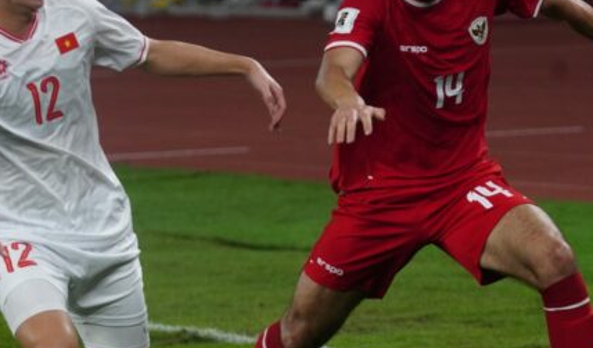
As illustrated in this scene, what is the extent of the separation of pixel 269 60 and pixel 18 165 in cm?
2049

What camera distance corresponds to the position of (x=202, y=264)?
1208cm

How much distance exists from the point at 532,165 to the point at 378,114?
960 centimetres

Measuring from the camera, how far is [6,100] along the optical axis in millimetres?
6454

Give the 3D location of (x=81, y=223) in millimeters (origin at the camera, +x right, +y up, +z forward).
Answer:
(-644, -149, 6550)

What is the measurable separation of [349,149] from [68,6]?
3.45 feet

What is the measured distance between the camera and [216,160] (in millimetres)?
17092

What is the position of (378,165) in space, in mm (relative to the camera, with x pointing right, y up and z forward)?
(266, 27, 7035)

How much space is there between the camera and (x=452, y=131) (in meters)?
7.01

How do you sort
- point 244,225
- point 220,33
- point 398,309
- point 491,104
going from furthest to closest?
1. point 220,33
2. point 491,104
3. point 244,225
4. point 398,309

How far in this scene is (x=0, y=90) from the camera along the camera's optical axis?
6.43 metres

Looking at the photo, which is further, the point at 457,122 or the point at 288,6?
the point at 288,6

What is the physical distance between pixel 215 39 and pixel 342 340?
22041 mm

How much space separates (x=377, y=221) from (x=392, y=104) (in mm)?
384

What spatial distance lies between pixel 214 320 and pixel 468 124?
342cm

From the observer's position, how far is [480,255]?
22.1ft

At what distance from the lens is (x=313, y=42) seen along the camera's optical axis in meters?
30.1

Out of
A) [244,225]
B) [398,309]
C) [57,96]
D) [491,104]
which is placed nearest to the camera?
[57,96]

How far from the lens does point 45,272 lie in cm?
636

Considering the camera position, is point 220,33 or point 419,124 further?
point 220,33

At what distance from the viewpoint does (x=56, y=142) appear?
6527mm

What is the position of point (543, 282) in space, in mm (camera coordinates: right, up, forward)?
(756, -331, 6656)

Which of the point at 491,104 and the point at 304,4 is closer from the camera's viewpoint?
the point at 491,104
